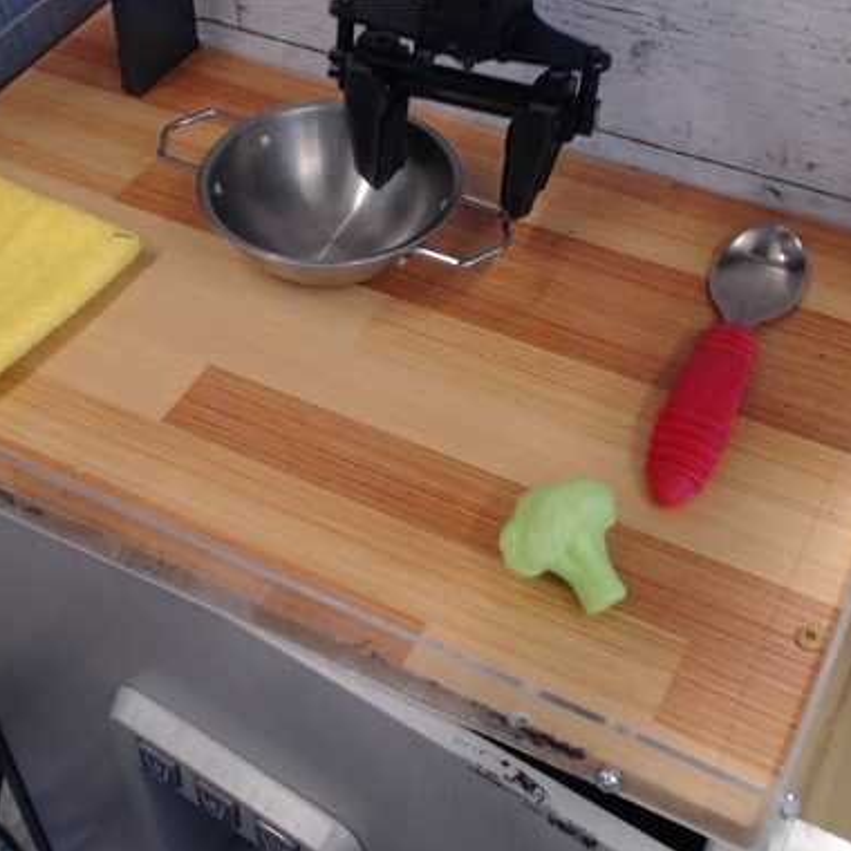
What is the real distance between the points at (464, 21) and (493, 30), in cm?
1.0
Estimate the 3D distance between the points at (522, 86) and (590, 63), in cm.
3.0
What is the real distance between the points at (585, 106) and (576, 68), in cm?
1.7
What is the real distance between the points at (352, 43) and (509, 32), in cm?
5.9
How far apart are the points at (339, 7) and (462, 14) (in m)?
0.049
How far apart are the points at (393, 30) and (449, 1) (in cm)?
2.6
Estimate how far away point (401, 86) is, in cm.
49.5
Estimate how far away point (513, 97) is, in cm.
48.1
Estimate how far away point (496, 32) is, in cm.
46.1
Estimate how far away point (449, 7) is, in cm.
46.1
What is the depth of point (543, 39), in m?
0.473
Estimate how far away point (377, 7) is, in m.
0.485
